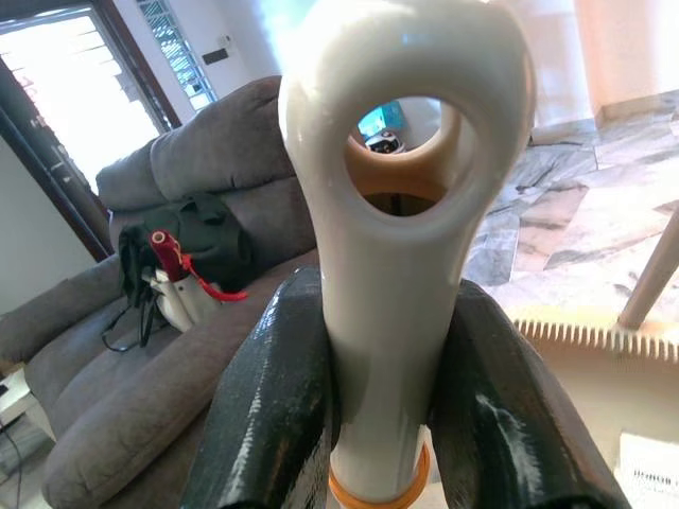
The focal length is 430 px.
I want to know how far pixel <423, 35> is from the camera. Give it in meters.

About 0.061 m

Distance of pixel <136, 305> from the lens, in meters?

About 1.084 m

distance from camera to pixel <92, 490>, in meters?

About 0.631 m

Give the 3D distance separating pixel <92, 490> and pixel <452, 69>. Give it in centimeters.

About 78.2 cm

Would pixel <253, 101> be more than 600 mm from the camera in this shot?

Yes

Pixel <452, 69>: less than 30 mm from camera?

No

